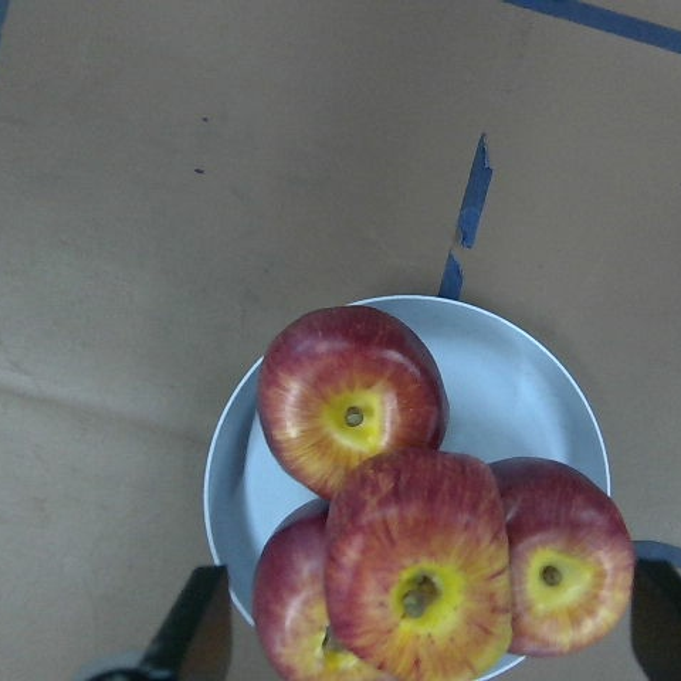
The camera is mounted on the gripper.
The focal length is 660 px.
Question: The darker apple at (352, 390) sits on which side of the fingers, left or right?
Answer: left

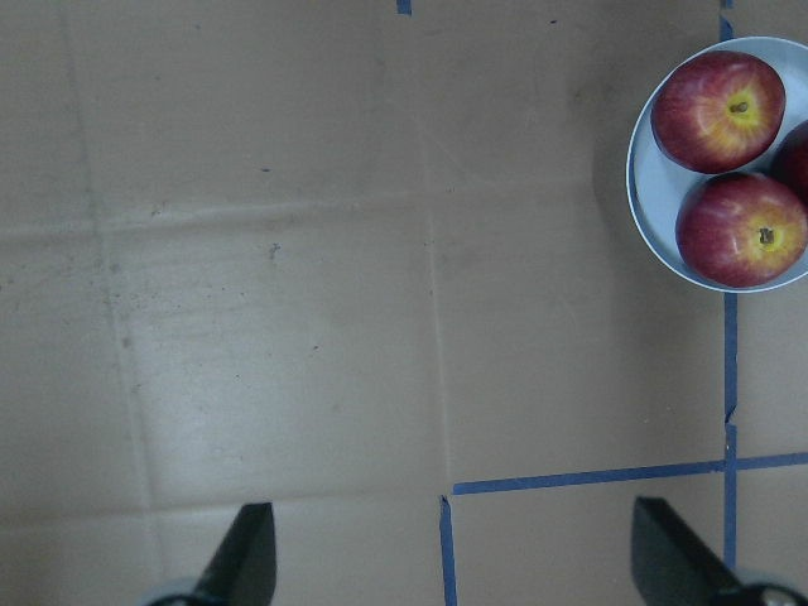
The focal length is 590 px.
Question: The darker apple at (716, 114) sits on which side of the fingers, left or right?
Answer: right

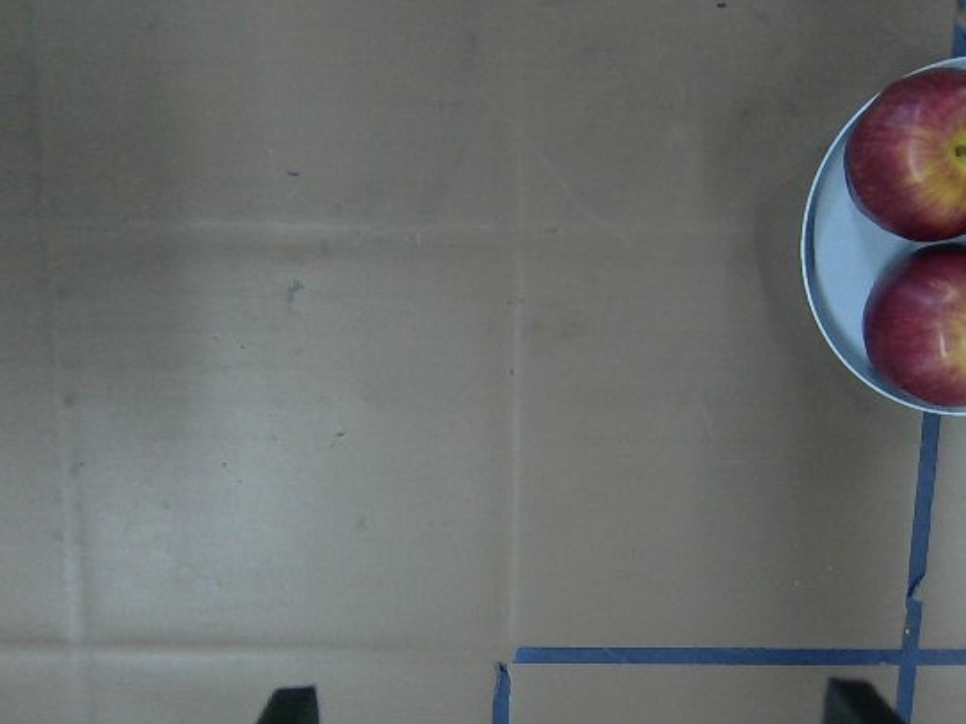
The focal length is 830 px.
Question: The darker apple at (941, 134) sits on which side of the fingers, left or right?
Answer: right

